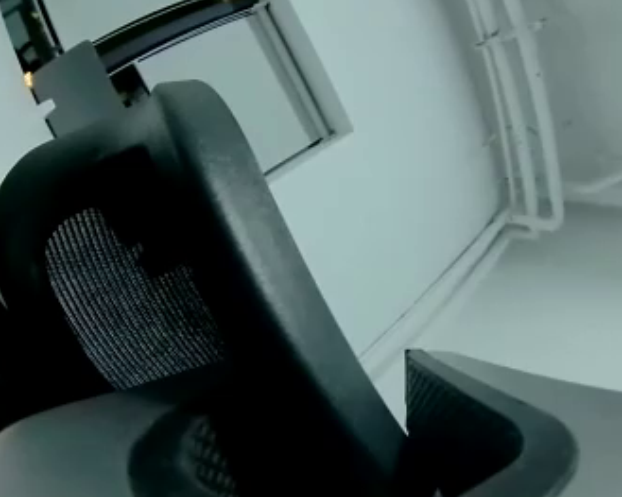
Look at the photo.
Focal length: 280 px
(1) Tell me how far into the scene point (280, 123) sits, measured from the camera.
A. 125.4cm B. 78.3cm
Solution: A
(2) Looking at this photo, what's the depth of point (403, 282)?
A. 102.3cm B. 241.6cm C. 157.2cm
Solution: C
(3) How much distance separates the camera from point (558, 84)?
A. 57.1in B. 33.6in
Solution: A
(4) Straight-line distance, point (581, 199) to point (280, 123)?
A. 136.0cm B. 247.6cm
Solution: B
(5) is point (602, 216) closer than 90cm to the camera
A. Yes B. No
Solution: B
